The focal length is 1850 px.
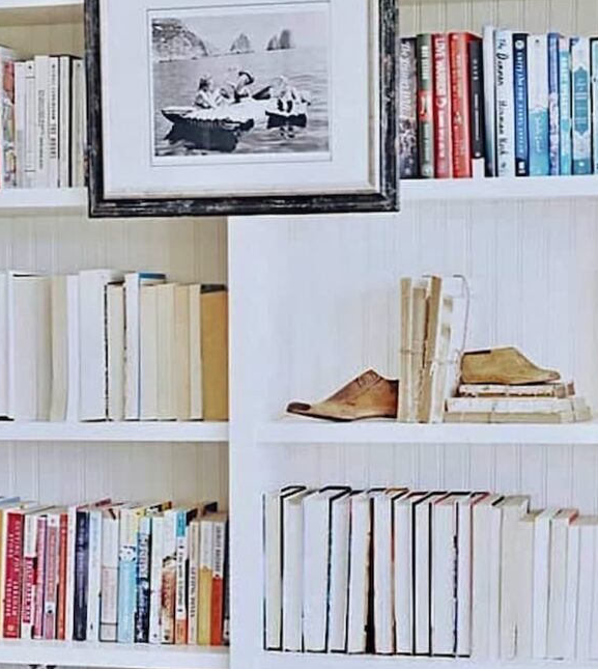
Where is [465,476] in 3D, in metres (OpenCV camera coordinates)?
(0.26, 0.22, 2.92)

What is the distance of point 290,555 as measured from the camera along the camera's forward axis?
110 inches

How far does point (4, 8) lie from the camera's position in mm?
2869

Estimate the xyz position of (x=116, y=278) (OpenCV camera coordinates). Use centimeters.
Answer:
(-29, -9, 294)

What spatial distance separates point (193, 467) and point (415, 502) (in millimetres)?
420

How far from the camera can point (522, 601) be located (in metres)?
2.73

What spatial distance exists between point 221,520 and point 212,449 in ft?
0.53

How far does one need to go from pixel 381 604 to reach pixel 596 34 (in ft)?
3.05

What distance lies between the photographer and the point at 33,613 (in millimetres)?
2911

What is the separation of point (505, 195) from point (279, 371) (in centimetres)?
47

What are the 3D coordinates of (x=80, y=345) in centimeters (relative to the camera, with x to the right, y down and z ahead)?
(-34, 2, 286)

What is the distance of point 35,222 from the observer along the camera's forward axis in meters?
3.07

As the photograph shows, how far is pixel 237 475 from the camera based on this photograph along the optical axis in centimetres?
277

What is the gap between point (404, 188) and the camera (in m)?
2.73

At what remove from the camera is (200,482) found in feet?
9.87

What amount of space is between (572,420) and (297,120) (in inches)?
23.8

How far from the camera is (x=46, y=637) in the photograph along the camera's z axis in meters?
2.90

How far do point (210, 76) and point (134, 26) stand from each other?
5.5 inches
